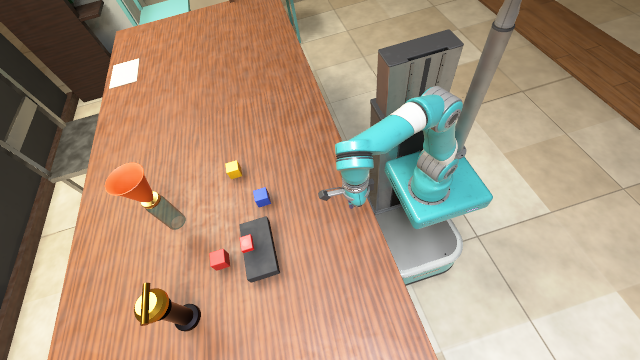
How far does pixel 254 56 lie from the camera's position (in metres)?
1.483

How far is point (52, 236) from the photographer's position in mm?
2031

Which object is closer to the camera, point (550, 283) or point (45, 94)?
point (550, 283)

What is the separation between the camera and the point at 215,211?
1.017m

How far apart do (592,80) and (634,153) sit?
65.5cm

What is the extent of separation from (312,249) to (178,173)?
1.995ft

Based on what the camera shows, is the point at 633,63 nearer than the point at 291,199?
No

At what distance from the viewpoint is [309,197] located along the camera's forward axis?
3.283ft

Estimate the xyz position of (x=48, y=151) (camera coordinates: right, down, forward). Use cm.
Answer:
(-215.2, -22.6, 237.1)

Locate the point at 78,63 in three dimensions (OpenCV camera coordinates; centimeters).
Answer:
(-204.9, -98.9, 253.8)

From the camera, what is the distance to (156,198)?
878mm

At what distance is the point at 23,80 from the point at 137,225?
2.340 m

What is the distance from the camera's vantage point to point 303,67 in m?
1.386

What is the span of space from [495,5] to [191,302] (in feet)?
11.316

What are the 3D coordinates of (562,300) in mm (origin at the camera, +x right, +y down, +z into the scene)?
(1176, 584, 1450)

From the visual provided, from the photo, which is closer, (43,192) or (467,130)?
(467,130)

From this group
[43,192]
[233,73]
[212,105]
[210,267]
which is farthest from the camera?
[43,192]

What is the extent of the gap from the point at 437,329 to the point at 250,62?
5.198 feet

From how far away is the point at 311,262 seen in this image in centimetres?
87.9

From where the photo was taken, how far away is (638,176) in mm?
1743

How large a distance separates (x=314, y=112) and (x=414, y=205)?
0.534 meters

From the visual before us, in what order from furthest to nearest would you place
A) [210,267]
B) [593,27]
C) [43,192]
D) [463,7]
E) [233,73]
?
[463,7], [593,27], [43,192], [233,73], [210,267]

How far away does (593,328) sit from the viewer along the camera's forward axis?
1374 millimetres
